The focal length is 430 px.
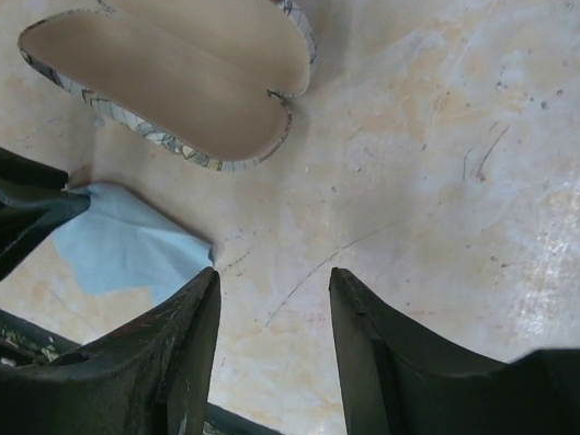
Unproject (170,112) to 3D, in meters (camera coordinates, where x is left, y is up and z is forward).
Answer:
(0.062, 0.055, 0.222)

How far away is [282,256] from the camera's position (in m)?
0.25

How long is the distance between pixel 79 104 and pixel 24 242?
9.7 centimetres

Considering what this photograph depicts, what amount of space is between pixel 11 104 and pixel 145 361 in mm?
311

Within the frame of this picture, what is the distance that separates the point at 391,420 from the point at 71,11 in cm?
28.5

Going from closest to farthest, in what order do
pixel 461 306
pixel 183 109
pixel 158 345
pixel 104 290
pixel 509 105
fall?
1. pixel 158 345
2. pixel 509 105
3. pixel 461 306
4. pixel 183 109
5. pixel 104 290

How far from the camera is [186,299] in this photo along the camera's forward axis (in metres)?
0.11

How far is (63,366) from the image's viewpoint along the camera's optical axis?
65 millimetres

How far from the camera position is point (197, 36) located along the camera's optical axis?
24.5 centimetres

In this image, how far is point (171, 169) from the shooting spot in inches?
10.45

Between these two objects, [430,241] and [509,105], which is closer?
[509,105]

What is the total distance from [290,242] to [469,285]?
0.10 metres

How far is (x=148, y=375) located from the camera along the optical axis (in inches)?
2.64

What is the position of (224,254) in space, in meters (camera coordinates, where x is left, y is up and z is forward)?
(0.040, -0.023, 0.261)

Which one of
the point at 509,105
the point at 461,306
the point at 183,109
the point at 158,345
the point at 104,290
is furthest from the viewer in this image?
the point at 104,290

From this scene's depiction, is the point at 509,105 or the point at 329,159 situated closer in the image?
the point at 509,105

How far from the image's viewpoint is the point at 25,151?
1.006 ft

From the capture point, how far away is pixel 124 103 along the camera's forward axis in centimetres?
21.2

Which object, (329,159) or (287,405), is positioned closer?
(329,159)

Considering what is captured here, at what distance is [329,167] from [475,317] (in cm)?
10.6

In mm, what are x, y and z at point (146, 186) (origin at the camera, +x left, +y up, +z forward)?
(92, 20, 274)

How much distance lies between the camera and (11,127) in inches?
12.12

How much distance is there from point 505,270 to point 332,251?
0.284 feet
